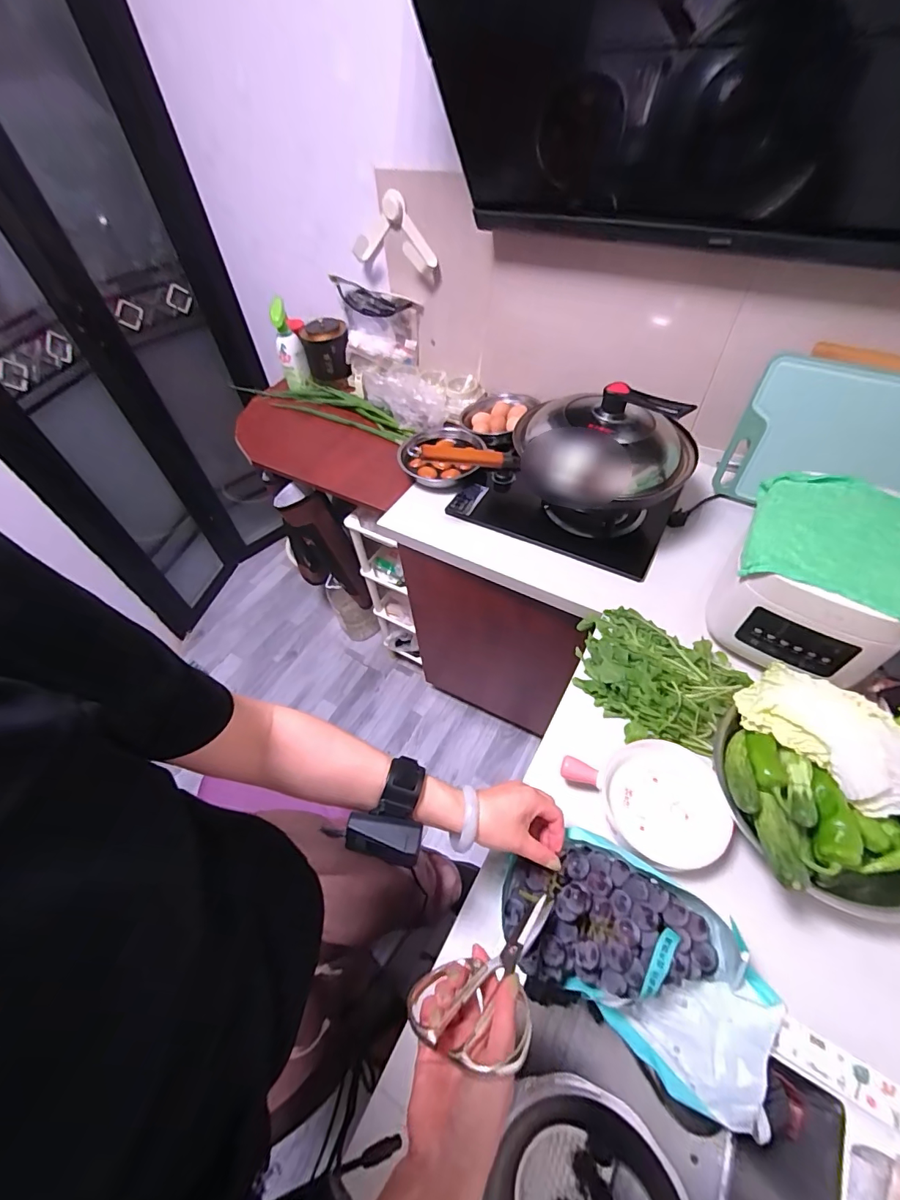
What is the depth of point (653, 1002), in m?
0.427
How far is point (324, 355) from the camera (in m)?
1.228
